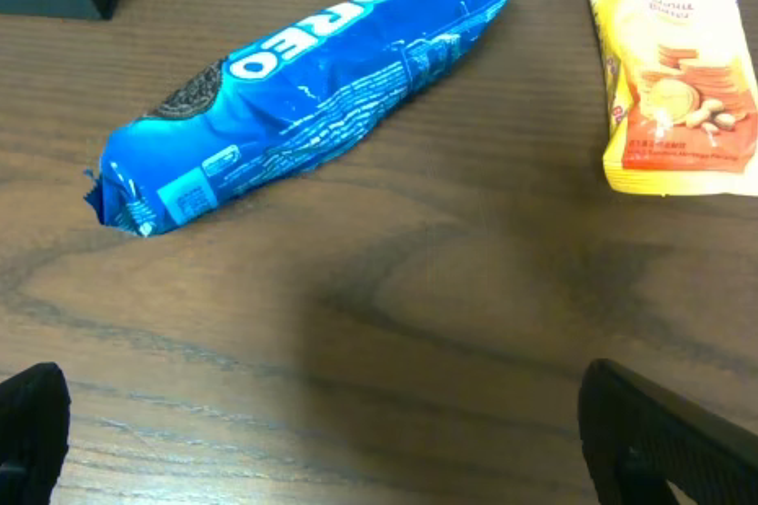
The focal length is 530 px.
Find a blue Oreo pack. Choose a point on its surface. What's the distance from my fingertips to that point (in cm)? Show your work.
Where the fingertips would meet: at (315, 403), depth ≈ 9.5 cm
Blue Oreo pack: at (279, 108), depth ≈ 19.2 cm
Forward = object depth - fingertip depth = 19.2 - 9.5 = 9.7 cm
Right of the fingertips ≈ -1.3 cm
Down from the fingertips ≈ -7.2 cm
Total distance = √(forward² + right² + down²) = √(9.7² + (-1.3)² + (-7.2)²) = 12.1 cm
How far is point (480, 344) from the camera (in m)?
0.190
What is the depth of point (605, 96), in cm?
22.7
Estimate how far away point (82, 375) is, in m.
0.194
